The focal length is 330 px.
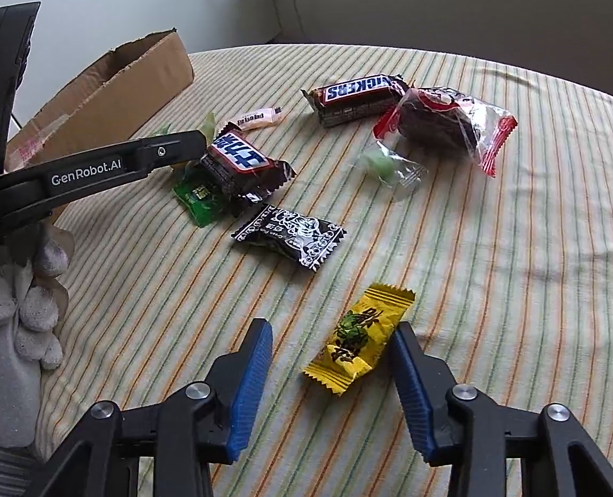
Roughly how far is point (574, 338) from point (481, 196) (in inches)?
3.44

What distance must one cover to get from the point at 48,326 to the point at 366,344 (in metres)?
0.16

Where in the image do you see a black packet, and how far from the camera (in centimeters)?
[290,237], 15.1 centimeters

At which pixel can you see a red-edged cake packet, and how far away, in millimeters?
(448, 122), 154 millimeters

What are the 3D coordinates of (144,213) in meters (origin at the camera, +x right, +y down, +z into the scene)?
(-0.107, -0.023, 0.199)

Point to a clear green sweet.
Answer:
(384, 165)

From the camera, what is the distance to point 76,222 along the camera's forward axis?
8.57 inches

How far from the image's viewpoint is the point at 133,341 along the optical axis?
148 mm

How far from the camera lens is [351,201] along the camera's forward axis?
0.17 metres

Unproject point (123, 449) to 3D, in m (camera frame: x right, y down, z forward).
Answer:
(-0.045, 0.049, 0.060)

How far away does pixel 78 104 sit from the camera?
0.33 meters

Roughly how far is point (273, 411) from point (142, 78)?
297 mm

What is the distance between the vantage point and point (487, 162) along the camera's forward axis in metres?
0.15

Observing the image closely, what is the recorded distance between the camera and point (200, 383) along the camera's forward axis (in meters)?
0.08

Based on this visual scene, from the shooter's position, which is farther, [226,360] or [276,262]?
[276,262]

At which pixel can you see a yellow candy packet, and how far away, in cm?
[357, 338], 11.2 cm

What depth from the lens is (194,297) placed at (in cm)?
15.5

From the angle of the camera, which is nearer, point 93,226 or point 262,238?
point 262,238

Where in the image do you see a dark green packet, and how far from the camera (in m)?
(199, 194), 0.190 m

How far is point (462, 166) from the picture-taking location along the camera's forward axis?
0.550 feet

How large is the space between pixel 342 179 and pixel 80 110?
0.22 m
